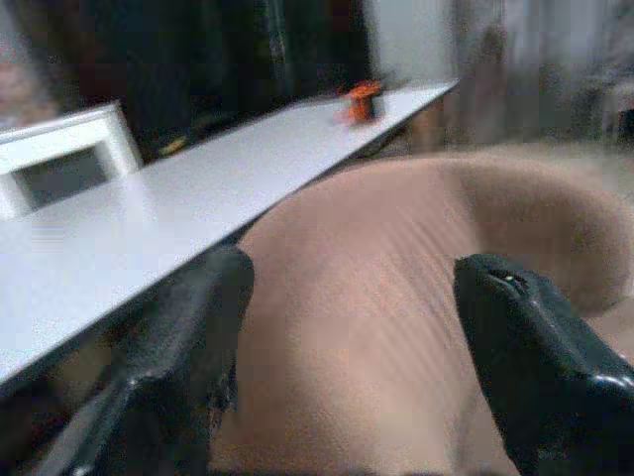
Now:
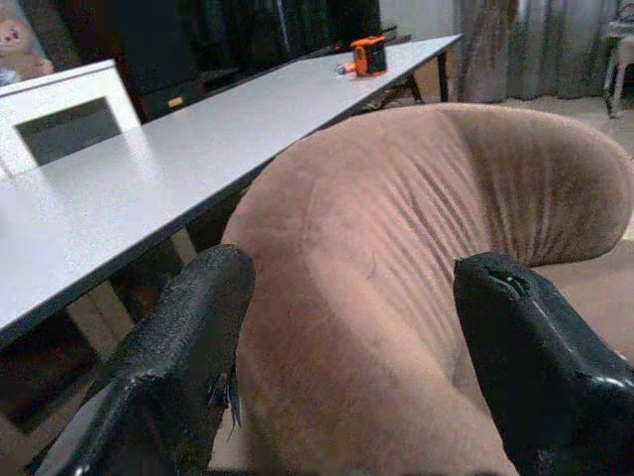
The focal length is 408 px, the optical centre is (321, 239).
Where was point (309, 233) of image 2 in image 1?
[301, 299]
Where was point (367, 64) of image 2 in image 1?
[365, 111]
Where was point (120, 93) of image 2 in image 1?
[120, 137]
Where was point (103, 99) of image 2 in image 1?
[103, 143]
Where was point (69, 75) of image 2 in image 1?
[69, 120]
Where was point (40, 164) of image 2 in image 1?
[33, 209]
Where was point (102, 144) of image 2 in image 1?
[98, 188]
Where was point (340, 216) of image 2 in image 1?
[334, 279]
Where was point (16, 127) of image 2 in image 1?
[11, 173]
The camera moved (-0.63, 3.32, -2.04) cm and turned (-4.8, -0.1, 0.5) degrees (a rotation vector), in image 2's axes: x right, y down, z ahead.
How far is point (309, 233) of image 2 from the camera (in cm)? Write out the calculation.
Same point in image 1: (301, 299)
Lens distortion: small
Without the rotation = (301, 299) rotated by (4.8, 0.1, -0.5) degrees = (302, 265)
Shift in y = 265 - 233 = 32 px
Pixels from centre = 265 - 239 = 26 px
Depth = (focal length · move down - pixels from centre · move ahead) / shift = (408 · 3.32 - 26 · (-2.04)) / 32 = (1354.56 - (-53.04)) / 32 = 1407.6 / 32 = 44.0 cm
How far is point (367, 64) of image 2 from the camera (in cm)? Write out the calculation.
Same point in image 1: (365, 111)
Lens distortion: small
Without the rotation = (365, 111) rotated by (4.8, 0.1, -0.5) degrees = (366, 72)
Shift in y = 72 - 64 = 8 px, too small to triangulate
Depth ≈ 103.5 cm
